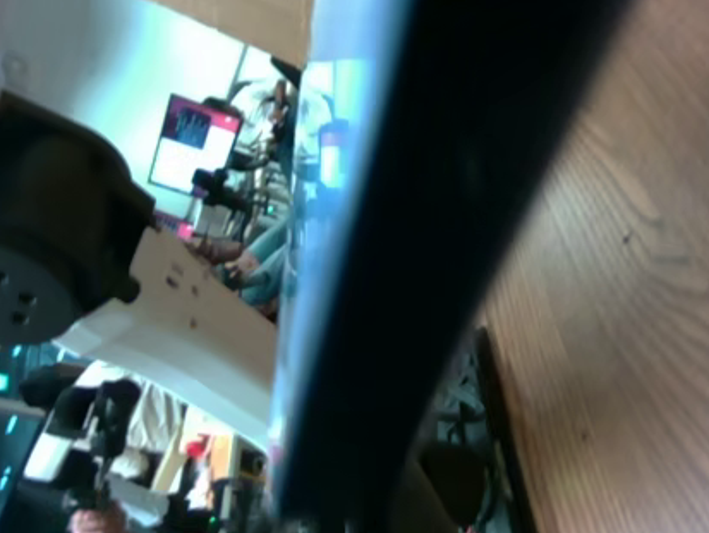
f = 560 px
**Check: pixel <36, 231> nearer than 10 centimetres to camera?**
Nope

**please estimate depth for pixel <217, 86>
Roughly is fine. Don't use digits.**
Three hundred eighty centimetres

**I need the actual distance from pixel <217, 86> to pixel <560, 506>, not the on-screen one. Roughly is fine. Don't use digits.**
Three hundred eighty-four centimetres

